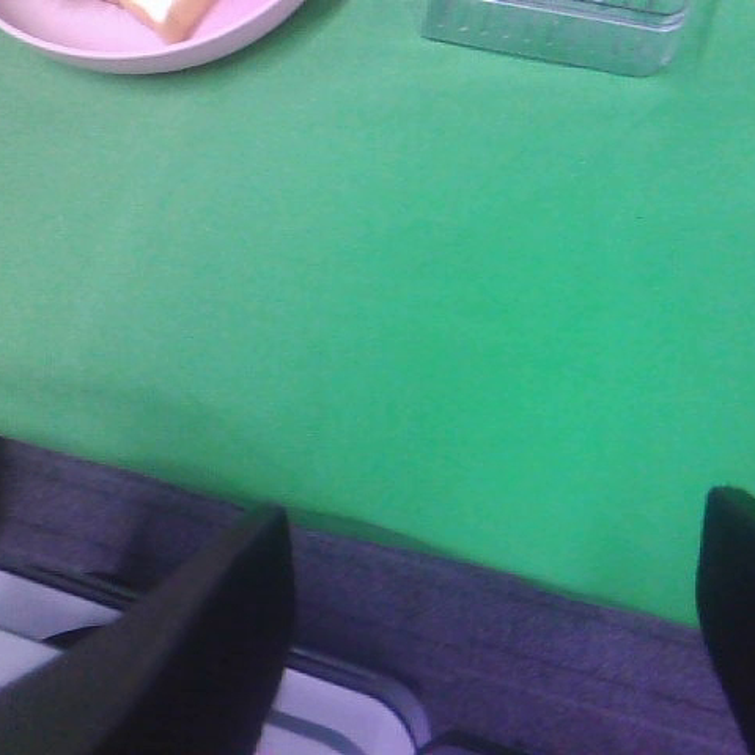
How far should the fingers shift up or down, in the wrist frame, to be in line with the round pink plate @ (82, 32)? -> The up/down move of the end effector in its own frame that lines it up with the round pink plate is 7.9 cm up.
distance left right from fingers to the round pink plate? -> The side-to-side move that centers the gripper on the round pink plate is 18.9 cm left.
